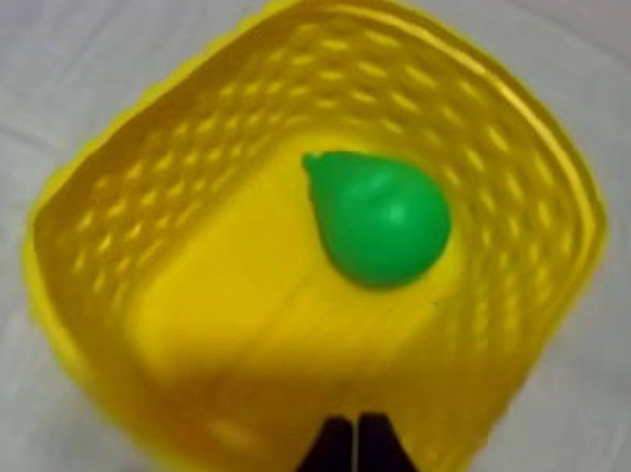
**Give the depth of the pear relative to the camera.**
around 10.9 inches

**Not the length, the width: how wide is the pear?**
around 2.5 inches

**Need depth of the yellow basket from the camera.**
around 10.1 inches

